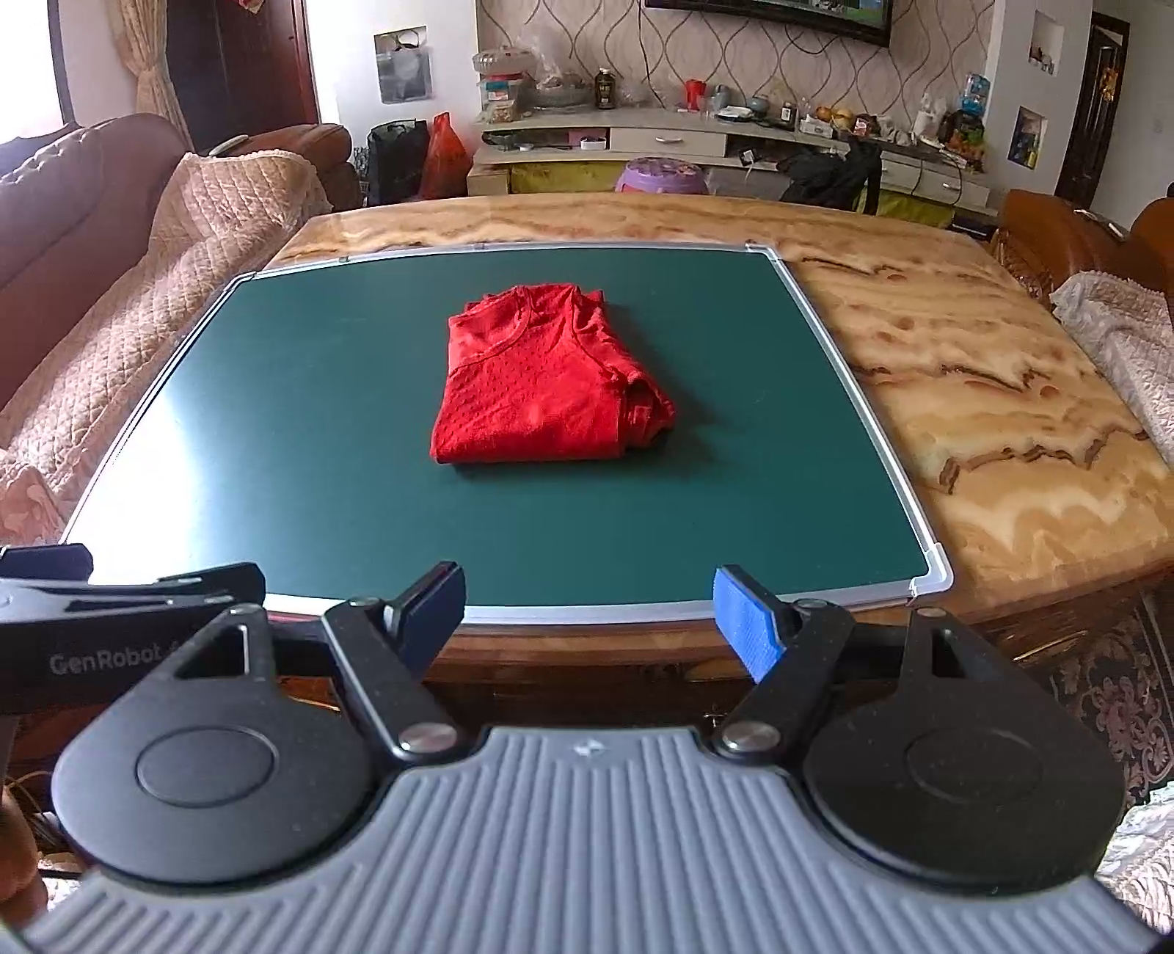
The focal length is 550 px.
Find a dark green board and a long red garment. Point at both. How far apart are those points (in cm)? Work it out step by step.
Dark green board: pixel (279, 448), depth ≈ 49.0 cm
Long red garment: pixel (544, 382), depth ≈ 51.0 cm
Offset in the image plane ≈ 27.8 cm
Depth offset = 51.0 - 49.0 = 2.0 cm
Distance = sqrt(offset in the image plane^2 + depth offset^2) = sqrt(27.8^2 + 2.0^2) = 27.9 cm
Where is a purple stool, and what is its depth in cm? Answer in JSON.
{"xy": [650, 173], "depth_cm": 164.4}
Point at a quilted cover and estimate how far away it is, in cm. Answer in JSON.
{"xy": [226, 216], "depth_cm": 121.4}
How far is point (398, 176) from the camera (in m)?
2.022
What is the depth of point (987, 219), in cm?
202.8
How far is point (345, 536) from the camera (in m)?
0.423
